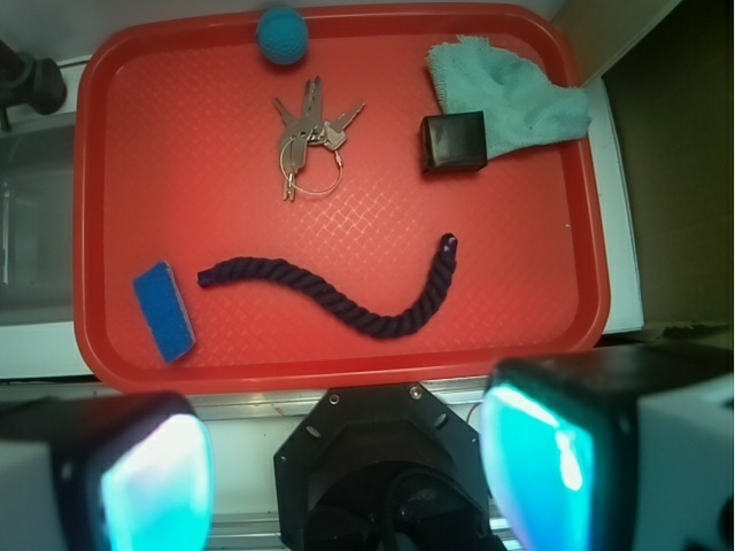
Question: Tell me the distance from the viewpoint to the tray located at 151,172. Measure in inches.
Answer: 11.4 in

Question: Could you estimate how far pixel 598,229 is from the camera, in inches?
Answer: 11.2 in

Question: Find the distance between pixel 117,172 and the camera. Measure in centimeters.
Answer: 29.0 cm

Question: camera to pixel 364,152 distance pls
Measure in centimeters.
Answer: 29.5 cm

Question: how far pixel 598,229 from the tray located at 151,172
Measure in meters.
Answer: 0.352 m

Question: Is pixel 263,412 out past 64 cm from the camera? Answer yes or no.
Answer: no

